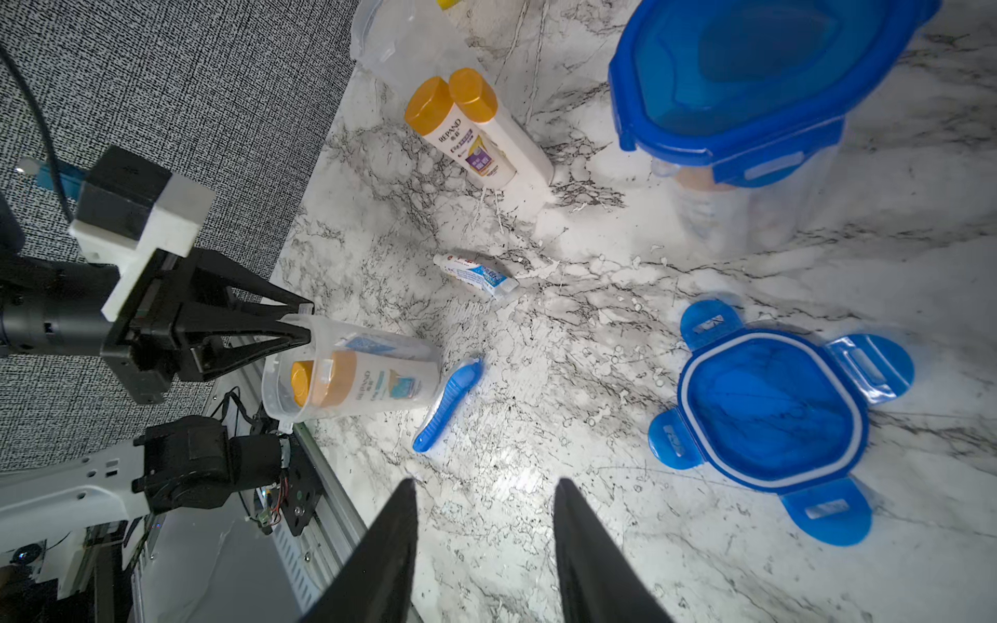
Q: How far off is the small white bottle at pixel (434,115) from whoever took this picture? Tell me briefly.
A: 0.268 meters, roughly.
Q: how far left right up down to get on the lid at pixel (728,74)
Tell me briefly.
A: About 0.088 meters right and 0.100 meters up.
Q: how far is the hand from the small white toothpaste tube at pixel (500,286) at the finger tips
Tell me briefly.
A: It's 0.234 meters.
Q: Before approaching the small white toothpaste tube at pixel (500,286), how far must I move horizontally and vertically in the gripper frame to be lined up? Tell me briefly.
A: You'd move 0.010 meters right and 0.043 meters down.
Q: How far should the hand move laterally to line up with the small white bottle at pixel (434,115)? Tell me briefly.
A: 0.042 meters left.
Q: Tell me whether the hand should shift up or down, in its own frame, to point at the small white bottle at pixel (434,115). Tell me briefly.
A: The gripper should go up.
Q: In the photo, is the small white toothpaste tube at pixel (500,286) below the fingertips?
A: No.
